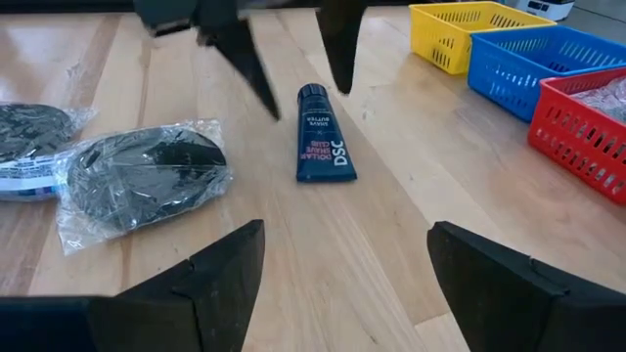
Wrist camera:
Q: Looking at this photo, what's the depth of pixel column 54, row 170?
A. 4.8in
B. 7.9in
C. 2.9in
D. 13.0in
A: B.
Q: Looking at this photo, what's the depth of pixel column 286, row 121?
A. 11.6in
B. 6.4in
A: A.
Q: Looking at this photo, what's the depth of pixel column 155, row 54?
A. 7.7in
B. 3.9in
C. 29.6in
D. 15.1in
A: D.
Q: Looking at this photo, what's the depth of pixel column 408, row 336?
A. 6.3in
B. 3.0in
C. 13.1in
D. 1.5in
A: A.
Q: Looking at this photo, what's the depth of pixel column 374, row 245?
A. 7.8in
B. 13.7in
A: A.
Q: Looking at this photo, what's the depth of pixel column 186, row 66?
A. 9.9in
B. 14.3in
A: B.
